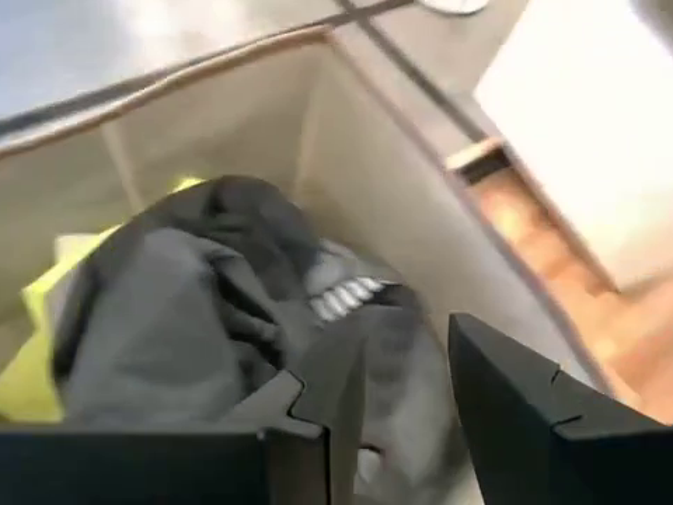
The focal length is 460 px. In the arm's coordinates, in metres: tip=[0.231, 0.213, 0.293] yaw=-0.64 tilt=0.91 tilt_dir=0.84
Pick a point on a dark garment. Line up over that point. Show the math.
Dark garment: at (254, 289)
Where the gripper would land: (342, 476)
Offset right in the image ~ -0.060 m
Offset up in the image ~ 0.072 m
Image right, in the arm's axes = (cos(yaw), sin(yaw)) = (cos(-0.64), sin(-0.64)) = (0.802, -0.597)
Image up, in the arm's axes = (-sin(yaw), cos(yaw)) = (0.597, 0.802)
Move = offset right * image right + offset up * image up = -0.060 * (0.802, -0.597) + 0.072 * (0.597, 0.802) = (-0.005, 0.094) m
Target = tip + move = (0.231, 0.213) + (-0.005, 0.094) = (0.226, 0.307) m
Distance to move = sqrt((-0.005)**2 + 0.094**2) = 0.094 m
Lined up before the move (within 0.02 m)? 0.094 >= 0.02, so no
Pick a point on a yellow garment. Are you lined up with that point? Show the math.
Yellow garment: at (21, 399)
Where the gripper would land: (342, 476)
Offset right in the image ~ -0.202 m
Offset up in the image ~ 0.029 m
Image right, in the arm's axes = (cos(yaw), sin(yaw)) = (cos(-0.64), sin(-0.64)) = (0.802, -0.597)
Image up, in the arm's axes = (-sin(yaw), cos(yaw)) = (0.597, 0.802)
Move = offset right * image right + offset up * image up = -0.202 * (0.802, -0.597) + 0.029 * (0.597, 0.802) = (-0.145, 0.144) m
Target = tip + move = (0.231, 0.213) + (-0.145, 0.144) = (0.086, 0.357) m
Distance to move = sqrt((-0.145)**2 + 0.144**2) = 0.204 m
Lined up (within 0.02 m)? 0.204 >= 0.02, so no
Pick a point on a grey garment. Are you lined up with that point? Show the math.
Grey garment: at (180, 345)
Where the gripper would land: (342, 476)
Offset right in the image ~ -0.089 m
Offset up in the image ~ 0.036 m
Image right, in the arm's axes = (cos(yaw), sin(yaw)) = (cos(-0.64), sin(-0.64)) = (0.802, -0.597)
Image up, in the arm's axes = (-sin(yaw), cos(yaw)) = (0.597, 0.802)
Move = offset right * image right + offset up * image up = -0.089 * (0.802, -0.597) + 0.036 * (0.597, 0.802) = (-0.050, 0.082) m
Target = tip + move = (0.231, 0.213) + (-0.050, 0.082) = (0.181, 0.295) m
Distance to move = sqrt((-0.050)**2 + 0.082**2) = 0.096 m
Lined up (within 0.02 m)? 0.096 >= 0.02, so no
